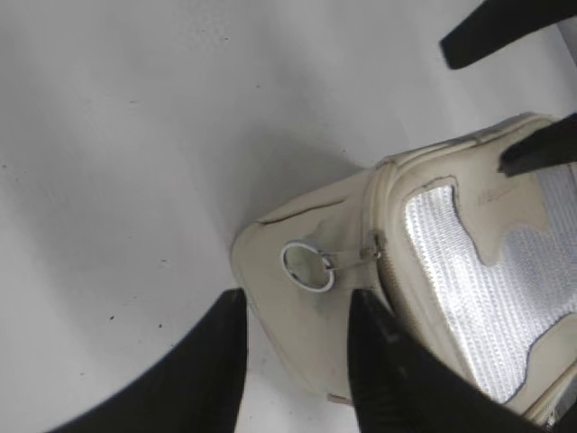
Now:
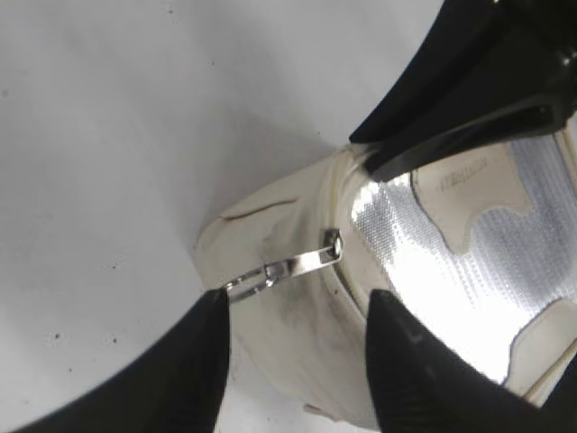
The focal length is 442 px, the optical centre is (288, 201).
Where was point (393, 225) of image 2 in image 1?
[434, 234]
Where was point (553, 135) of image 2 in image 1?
[568, 166]
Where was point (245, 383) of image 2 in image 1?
[272, 377]
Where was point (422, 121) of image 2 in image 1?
moved
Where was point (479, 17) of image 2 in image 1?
moved
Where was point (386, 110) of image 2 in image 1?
moved
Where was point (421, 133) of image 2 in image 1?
moved
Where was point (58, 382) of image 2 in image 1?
[109, 360]
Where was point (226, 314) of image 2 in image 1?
on the gripper
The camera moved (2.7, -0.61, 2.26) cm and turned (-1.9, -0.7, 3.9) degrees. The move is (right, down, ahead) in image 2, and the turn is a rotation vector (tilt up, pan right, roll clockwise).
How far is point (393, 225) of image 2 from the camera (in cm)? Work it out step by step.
In image 1: (434, 234)
Lens distortion: small
With the camera's turn undone = (434, 234) rotated by (1.9, 0.7, -3.9) degrees = (441, 209)
Parallax in x = 441 - 393 = 48 px
Pixels from centre = 441 - 288 = 153 px
Depth = (focal length * move right - pixels from centre * move ahead) / parallax = (442 * 2.7 - 153 * 2.26) / 48 = (1193.4 - 345.78) / 48 = 847.62 / 48 = 17.7 cm
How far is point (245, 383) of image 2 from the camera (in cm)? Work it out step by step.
In image 1: (272, 377)
Lens distortion: small
With the camera's turn undone = (272, 377) rotated by (1.9, 0.7, -3.9) degrees = (289, 361)
Parallax in x = 289 - 245 = 44 px
Pixels from centre = 289 - 288 = 1 px
Depth = (focal length * move right - pixels from centre * move ahead) / parallax = (442 * 2.7 - 1 * 2.26) / 44 = (1193.4 - 2.26) / 44 = 1191.14 / 44 = 27.1 cm
